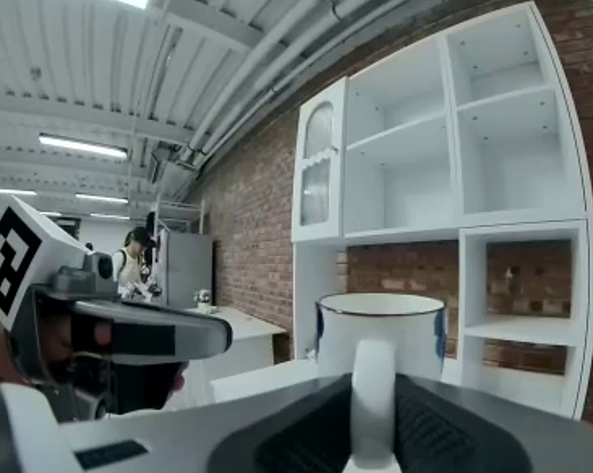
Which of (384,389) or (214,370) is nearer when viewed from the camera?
(384,389)

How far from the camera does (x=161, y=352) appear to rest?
14.9 cm

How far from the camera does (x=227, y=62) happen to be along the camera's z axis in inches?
84.52

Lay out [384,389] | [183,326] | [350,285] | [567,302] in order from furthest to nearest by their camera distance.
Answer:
[350,285] > [567,302] > [183,326] > [384,389]

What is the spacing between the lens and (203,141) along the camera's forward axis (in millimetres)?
3212

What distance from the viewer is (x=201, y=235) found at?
2991 mm

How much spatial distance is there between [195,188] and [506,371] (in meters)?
4.952

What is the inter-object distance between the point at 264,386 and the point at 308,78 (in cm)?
205.2

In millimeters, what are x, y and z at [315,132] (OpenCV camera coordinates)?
(64, -452, 1036)

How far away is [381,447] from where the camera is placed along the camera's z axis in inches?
3.13

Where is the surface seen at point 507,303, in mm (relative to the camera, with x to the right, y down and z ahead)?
(674, 220, 578)

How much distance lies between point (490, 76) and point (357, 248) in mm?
949

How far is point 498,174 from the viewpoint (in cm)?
59.4

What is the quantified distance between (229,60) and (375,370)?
273.8cm

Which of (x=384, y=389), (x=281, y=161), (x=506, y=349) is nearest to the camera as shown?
(x=384, y=389)

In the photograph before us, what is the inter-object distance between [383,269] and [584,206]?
824 millimetres

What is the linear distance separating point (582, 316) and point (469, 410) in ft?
1.736

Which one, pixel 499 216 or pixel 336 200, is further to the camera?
pixel 336 200

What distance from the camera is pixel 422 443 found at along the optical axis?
0.207 feet

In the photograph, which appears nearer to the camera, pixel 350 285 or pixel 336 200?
pixel 336 200

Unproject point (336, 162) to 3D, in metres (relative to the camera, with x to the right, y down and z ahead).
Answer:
(0.136, -0.272, 0.879)

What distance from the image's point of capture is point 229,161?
3055mm

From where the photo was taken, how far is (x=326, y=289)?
114.6 cm
